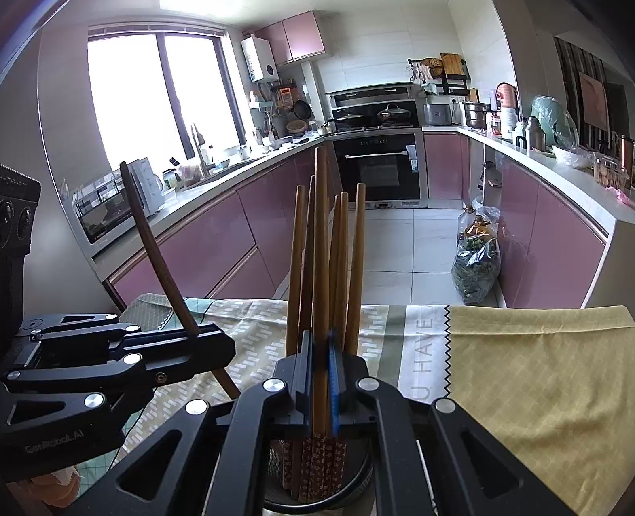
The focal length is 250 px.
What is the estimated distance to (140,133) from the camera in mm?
1141

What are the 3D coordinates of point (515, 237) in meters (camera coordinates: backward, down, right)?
(-0.826, -0.110, 0.860)

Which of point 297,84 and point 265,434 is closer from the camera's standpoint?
point 265,434

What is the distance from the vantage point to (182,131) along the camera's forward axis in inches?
57.90

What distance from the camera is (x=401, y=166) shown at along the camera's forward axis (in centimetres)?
205.1

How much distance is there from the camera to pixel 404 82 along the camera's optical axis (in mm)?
1926

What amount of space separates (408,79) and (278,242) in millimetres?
2157

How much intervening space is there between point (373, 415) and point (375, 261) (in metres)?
1.65

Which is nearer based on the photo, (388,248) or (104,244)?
(104,244)

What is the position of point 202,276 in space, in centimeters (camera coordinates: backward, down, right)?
(-91.6, 6.9, -45.7)

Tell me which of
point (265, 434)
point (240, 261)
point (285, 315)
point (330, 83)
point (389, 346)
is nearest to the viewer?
point (265, 434)

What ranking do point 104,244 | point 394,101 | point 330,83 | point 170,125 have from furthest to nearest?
point 330,83 → point 394,101 → point 170,125 → point 104,244

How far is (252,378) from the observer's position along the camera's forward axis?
0.25m

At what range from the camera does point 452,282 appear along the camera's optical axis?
1.31 metres

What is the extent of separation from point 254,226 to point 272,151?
849 mm

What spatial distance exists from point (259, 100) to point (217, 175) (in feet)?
3.60

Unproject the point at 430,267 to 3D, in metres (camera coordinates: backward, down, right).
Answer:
(-1.467, 0.054, 0.721)

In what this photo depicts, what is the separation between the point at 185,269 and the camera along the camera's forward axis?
2.739 ft

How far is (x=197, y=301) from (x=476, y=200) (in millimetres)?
1790

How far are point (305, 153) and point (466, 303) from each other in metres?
1.56

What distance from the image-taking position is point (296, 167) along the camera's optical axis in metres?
1.72

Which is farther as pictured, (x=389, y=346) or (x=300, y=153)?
(x=300, y=153)

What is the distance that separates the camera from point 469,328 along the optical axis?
22.9 cm
